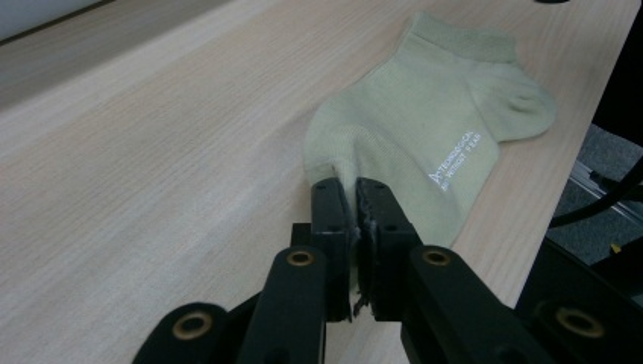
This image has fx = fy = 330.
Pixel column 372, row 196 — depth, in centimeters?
Approximately 9 centimeters.
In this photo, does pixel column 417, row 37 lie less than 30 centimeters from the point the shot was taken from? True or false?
true
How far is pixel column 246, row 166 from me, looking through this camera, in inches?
That's 6 inches.
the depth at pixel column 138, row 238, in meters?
Depth: 0.12 meters.
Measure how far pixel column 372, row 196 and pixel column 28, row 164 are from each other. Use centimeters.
Around 13 centimeters, point to point.
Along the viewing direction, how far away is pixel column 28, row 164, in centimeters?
The camera is 12 centimeters from pixel column 28, row 164.
